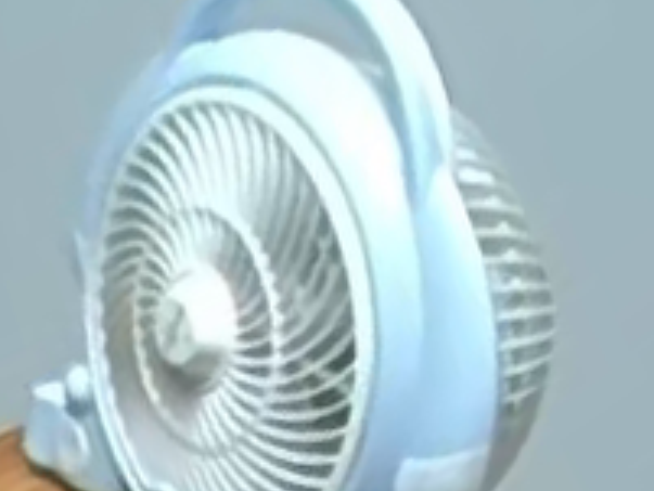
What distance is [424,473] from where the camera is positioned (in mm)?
726

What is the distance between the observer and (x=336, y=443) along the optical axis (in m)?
0.75

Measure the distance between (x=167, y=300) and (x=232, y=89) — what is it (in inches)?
3.59

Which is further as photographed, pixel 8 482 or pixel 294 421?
pixel 8 482

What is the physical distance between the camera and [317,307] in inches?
29.58

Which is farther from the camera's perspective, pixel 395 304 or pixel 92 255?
pixel 92 255

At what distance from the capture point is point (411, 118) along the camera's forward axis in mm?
738

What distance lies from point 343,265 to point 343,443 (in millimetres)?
69

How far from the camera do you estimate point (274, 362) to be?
765 millimetres

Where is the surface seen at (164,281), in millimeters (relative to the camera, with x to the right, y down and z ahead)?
(-67, 15, 812)

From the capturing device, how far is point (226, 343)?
0.78 metres

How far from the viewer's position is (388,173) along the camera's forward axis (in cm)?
73.8

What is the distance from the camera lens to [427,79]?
73.8 cm

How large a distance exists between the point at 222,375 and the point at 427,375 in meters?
0.10

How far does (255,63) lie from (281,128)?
3.7cm

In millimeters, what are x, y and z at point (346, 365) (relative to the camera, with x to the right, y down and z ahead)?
(7, 46, 745)

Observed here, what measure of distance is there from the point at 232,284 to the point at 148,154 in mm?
86

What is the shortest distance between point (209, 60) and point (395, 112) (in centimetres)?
11.0

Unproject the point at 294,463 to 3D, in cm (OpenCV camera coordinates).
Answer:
(-1.3, 8.5, 76.0)

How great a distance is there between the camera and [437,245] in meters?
0.72
